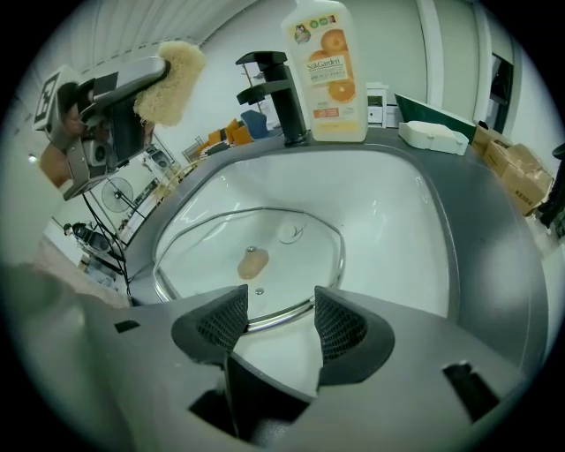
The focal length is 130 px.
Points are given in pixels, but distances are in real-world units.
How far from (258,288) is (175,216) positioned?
0.26m

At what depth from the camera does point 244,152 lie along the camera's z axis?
336 mm

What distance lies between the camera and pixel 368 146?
0.18m

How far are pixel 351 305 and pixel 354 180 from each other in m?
0.22

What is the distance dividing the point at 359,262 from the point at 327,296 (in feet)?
0.47

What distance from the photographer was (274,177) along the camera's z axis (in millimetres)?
307

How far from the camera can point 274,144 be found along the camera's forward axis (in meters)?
0.29

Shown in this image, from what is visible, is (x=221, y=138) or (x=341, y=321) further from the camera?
(x=221, y=138)

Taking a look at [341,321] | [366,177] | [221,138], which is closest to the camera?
[341,321]

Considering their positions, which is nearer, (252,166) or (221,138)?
(252,166)

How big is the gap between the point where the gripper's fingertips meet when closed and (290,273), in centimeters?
14.2

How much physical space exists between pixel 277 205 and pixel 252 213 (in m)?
0.08

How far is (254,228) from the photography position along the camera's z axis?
0.34 metres

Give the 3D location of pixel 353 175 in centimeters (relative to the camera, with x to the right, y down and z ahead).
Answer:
(13.1, -8.8, 21.8)

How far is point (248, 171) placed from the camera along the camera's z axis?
332 millimetres

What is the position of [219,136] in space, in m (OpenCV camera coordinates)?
(-1.716, -2.412, 3.111)

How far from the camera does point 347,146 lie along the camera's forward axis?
19.4 cm

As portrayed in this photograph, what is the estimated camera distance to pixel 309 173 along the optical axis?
262mm

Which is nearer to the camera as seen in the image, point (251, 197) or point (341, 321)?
point (341, 321)

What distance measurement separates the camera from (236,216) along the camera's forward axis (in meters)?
0.36

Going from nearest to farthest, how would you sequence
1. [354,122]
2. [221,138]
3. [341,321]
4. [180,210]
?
[341,321]
[354,122]
[180,210]
[221,138]

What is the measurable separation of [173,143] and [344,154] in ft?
17.34

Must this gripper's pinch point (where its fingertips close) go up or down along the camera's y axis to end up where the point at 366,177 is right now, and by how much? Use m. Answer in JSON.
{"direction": "up", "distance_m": 0.135}

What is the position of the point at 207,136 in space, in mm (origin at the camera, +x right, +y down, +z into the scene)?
(-2290, -2684, 3363)

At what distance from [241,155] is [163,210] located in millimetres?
274

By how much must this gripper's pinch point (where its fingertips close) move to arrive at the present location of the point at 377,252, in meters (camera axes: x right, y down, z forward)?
(0.163, -0.005, 0.081)

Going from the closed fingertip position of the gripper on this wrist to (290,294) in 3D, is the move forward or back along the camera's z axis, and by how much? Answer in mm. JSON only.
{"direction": "forward", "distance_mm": 106}
